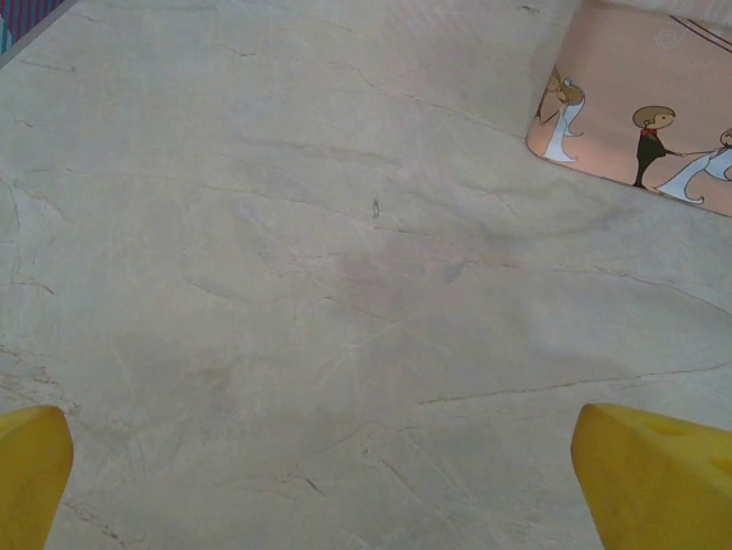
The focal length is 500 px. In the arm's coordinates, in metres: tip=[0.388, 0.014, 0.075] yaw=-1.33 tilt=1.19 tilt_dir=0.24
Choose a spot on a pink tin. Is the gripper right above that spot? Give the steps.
Pink tin: at (634, 111)
Where the gripper would land: (318, 514)
Gap right in the image: about 0.120 m
Gap up in the image: about 0.126 m
Image right, in the arm's axes = (cos(yaw), sin(yaw)) = (cos(-1.33), sin(-1.33)) = (0.238, -0.971)
Image up, in the arm's axes = (-sin(yaw), cos(yaw)) = (0.971, 0.238)
Move = gap right * image right + gap up * image up = 0.120 * (0.238, -0.971) + 0.126 * (0.971, 0.238) = (0.151, -0.087) m
Goal = tip + move = (0.388, 0.014) + (0.151, -0.087) = (0.539, -0.073) m
Distance to move = sqrt(0.151^2 + (-0.087)^2) = 0.174 m
Lined up (within 0.02 m)? 0.174 >= 0.02, so no
